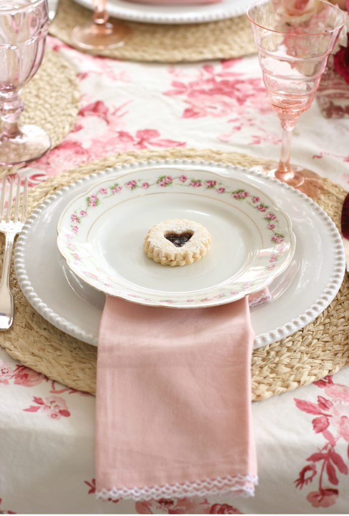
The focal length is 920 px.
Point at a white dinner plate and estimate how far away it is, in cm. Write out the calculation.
Position in the image: (267, 320)
Opposite edges: (15, 260), (342, 258)
Apparent size = √((342 - 15)² + (260 - 258)²) = 327 px
Physical size ≈ 28.8 cm
Depth = focal length · physical size / apparent size = 920 · 28.8 / 327 = 81.0 cm
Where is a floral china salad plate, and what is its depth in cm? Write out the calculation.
Position in the image: (156, 201)
Opposite edges: (59, 234), (294, 240)
Apparent size = √((294 - 59)² + (240 - 234)²) = 235 px
Physical size ≈ 21.3 cm
Depth = focal length · physical size / apparent size = 920 · 21.3 / 235 = 83.4 cm
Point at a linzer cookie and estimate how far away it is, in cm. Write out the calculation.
Position in the image: (177, 242)
Opposite edges: (143, 245), (210, 239)
Apparent size = √((210 - 143)² + (245 - 239)²) = 67 px
Physical size ≈ 6.0 cm
Depth = focal length · physical size / apparent size = 920 · 6.0 / 67 = 82.4 cm
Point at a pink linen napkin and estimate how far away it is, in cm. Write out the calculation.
Position in the image: (175, 400)
Opposite edges: (168, 496), (181, 310)
Apparent size = √((181 - 168)² + (496 - 310)²) = 186 px
Physical size ≈ 14.2 cm
Depth = focal length · physical size / apparent size = 920 · 14.2 / 186 = 70.2 cm
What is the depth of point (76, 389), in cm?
74.7
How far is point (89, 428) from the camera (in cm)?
71.7
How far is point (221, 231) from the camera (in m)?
0.85
